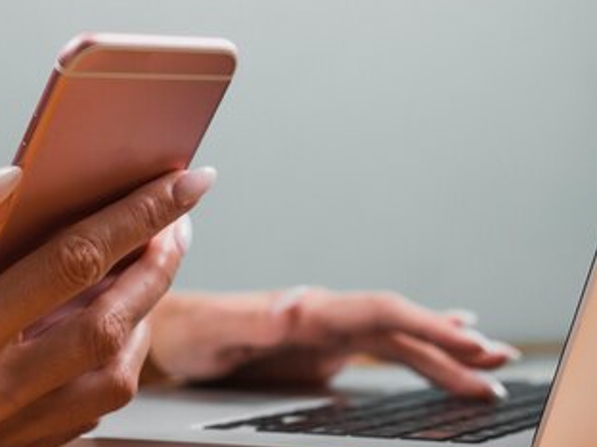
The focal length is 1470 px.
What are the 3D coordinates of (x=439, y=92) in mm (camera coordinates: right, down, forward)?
(195, -182, 2039)

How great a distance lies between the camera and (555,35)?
2111 mm

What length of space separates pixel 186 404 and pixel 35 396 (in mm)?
318

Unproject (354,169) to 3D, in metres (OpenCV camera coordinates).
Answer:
(0.08, -0.07, 2.00)

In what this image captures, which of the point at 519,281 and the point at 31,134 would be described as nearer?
the point at 31,134

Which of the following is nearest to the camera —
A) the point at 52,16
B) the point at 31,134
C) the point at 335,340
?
the point at 31,134

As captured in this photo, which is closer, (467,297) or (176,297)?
(176,297)

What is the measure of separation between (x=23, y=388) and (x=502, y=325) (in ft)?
4.65

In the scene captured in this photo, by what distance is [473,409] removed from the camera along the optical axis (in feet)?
3.00

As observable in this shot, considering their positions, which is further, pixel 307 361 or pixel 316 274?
pixel 316 274

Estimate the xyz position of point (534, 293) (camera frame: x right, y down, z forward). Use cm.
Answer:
(32, 10, 203)

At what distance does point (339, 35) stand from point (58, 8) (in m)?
0.39

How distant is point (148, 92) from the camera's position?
62 cm

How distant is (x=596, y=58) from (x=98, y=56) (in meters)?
1.63

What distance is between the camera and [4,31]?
1853mm

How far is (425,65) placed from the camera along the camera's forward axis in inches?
80.4

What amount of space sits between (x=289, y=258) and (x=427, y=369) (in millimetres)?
929

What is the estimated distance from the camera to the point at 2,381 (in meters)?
0.65

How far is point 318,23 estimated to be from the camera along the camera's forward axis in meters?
2.00

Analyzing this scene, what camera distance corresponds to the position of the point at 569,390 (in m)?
0.62

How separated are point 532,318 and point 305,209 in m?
0.35

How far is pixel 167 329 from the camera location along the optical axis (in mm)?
1124

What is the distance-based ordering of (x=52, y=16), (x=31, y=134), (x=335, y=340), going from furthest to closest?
1. (x=52, y=16)
2. (x=335, y=340)
3. (x=31, y=134)
